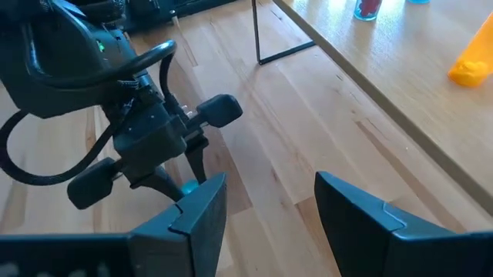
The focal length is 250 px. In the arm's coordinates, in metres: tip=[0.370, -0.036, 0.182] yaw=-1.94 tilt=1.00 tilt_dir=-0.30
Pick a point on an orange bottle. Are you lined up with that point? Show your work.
Orange bottle: at (471, 69)
Where the gripper would land, going straight down: (279, 262)
Gap right in the image: about 0.145 m
Gap up in the image: about 0.096 m
Image right, in the arm's axes = (cos(yaw), sin(yaw)) = (cos(-1.94), sin(-1.94)) = (-0.361, -0.933)
Image up, in the arm's axes = (-sin(yaw), cos(yaw)) = (0.933, -0.361)
Move = gap right * image right + gap up * image up = 0.145 * (-0.361, -0.933) + 0.096 * (0.933, -0.361) = (0.037, -0.170) m
Target = tip + move = (0.370, -0.036) + (0.037, -0.170) = (0.407, -0.206) m
Length of the move = sqrt(0.037^2 + (-0.170)^2) = 0.174 m
Lined up (within 0.02 m)? 0.174 >= 0.02, so no
